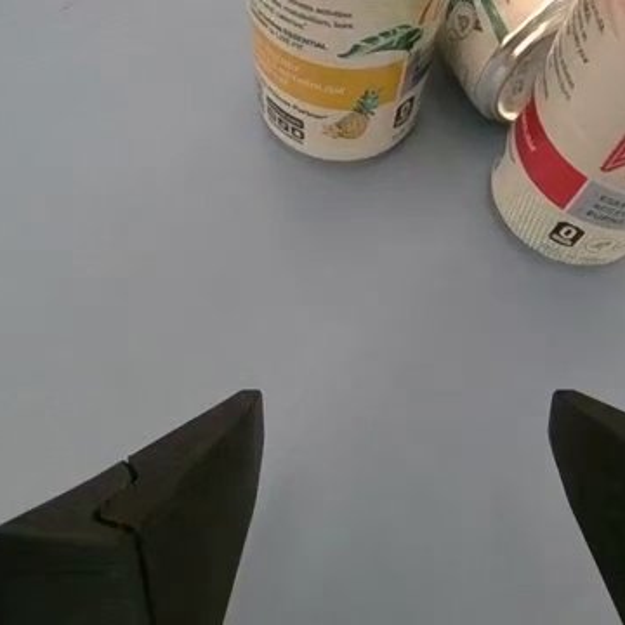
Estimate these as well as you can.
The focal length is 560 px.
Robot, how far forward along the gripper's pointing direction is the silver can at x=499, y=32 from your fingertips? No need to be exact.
Roughly 9 centimeters.

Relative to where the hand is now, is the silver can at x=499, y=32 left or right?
Right.

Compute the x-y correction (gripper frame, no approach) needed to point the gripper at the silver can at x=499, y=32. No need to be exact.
Right by 3 centimeters; up by 8 centimeters.

